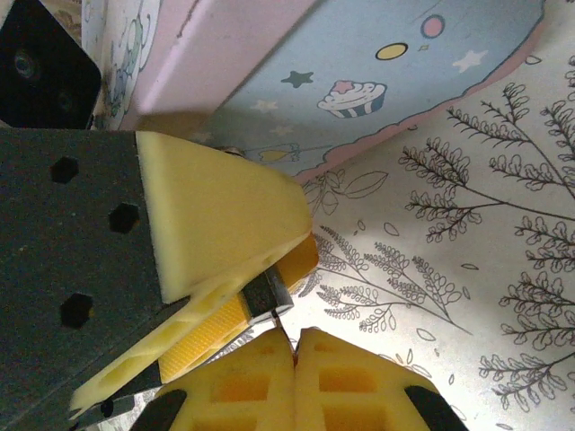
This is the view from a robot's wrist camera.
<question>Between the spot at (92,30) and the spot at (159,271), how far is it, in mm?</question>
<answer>About 154 millimeters</answer>
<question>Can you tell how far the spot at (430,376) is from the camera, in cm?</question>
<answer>About 11.3 centimeters</answer>
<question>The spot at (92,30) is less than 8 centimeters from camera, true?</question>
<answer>No</answer>
